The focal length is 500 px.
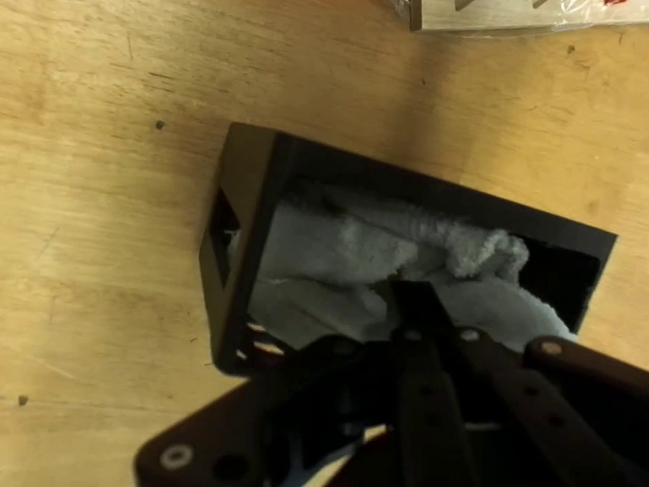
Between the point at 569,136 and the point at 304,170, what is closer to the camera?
the point at 304,170

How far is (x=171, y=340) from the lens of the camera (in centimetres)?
28.7

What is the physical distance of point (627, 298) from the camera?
0.376 m

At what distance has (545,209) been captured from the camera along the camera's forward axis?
33.4cm

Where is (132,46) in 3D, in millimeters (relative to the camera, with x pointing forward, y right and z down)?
(243, -94, -96)

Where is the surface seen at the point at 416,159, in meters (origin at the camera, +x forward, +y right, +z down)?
(0.299, 0.055, -0.050)

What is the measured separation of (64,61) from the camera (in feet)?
0.777

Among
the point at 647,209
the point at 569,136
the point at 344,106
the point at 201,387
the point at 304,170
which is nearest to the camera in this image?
the point at 304,170

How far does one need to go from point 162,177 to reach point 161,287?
6.2 cm

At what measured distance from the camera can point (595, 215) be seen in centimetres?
34.8

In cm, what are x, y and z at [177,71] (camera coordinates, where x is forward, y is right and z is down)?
(25.1, -7.4, -8.7)

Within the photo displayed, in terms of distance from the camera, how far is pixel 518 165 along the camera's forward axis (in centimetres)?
32.0

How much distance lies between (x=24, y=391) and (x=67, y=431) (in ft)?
0.112

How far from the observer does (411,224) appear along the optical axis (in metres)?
0.173

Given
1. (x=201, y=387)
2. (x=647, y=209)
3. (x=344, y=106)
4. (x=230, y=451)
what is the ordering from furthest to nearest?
(x=647, y=209) → (x=201, y=387) → (x=344, y=106) → (x=230, y=451)

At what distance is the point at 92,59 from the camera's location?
9.45 inches

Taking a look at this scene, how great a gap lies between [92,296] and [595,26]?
339 mm

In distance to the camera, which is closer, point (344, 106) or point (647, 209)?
point (344, 106)

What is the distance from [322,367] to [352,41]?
212mm

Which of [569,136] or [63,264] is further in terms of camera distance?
[569,136]

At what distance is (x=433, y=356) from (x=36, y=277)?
8.91 inches

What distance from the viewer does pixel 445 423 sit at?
0.288 ft

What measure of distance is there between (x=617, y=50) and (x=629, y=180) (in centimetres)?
8.8
